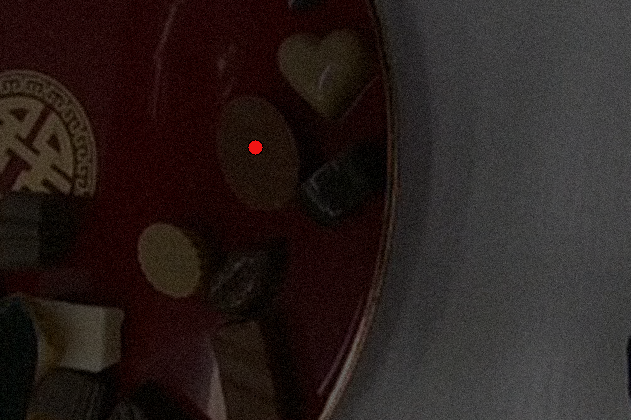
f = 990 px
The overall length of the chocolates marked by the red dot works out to 3.5 cm.
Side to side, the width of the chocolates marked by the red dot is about 2.5 cm.
